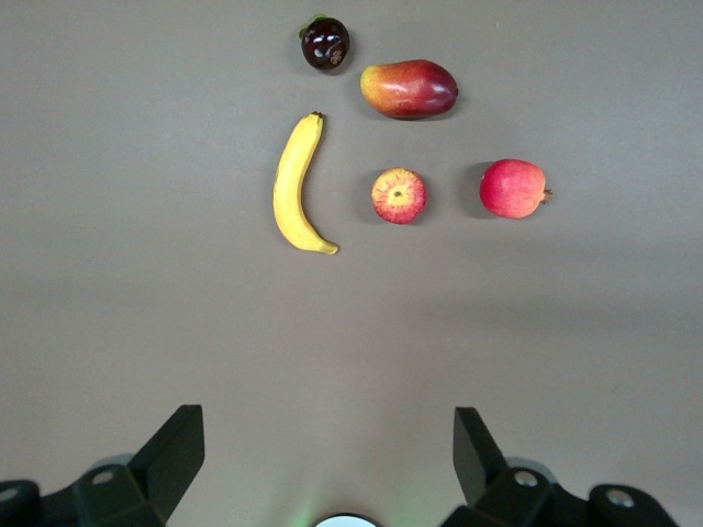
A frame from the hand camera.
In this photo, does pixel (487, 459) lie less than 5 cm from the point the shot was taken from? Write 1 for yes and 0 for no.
0
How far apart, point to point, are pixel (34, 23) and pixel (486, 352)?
Approximately 0.786 m.
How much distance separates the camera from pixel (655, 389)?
0.616 m, roughly.
